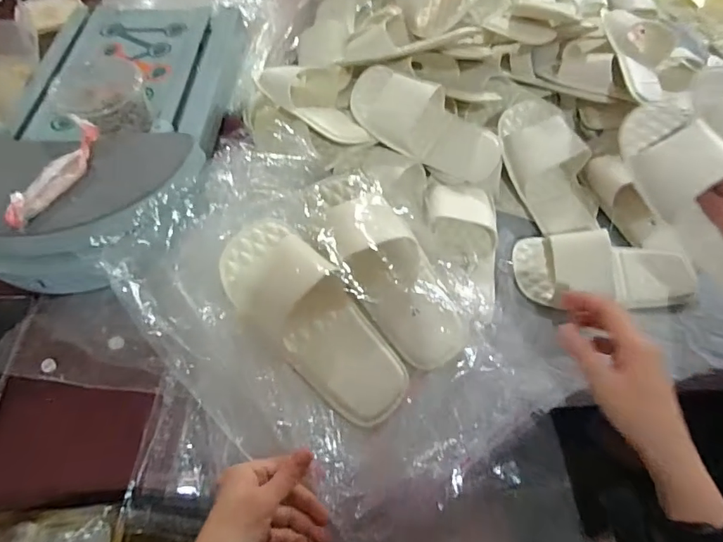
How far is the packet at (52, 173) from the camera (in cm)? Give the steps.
Edges: (93, 123), (14, 229)
Real size across the line of sight ≈ 15.2 cm
Size in the image = √((93 − 14)² + (229 − 123)²) = 132 px
Focal length ≈ 470 px
Distance from the camera = focal length × real size ÷ size in the image = 470 × 15.2 ÷ 132 = 54.1 cm
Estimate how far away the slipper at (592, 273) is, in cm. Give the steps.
Edges: (512, 267), (694, 269)
Real size across the line of sight ≈ 23.1 cm
Size in the image = √((694 − 512)² + (269 − 267)²) = 182 px
Distance from the camera = focal length × real size ÷ size in the image = 470 × 23.1 ÷ 182 = 59.7 cm
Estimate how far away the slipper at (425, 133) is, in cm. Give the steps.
Edges: (355, 83), (500, 167)
Real size across the line of sight ≈ 23.5 cm
Size in the image = √((500 − 355)² + (167 − 83)²) = 168 px
Distance from the camera = focal length × real size ÷ size in the image = 470 × 23.5 ÷ 168 = 65.7 cm
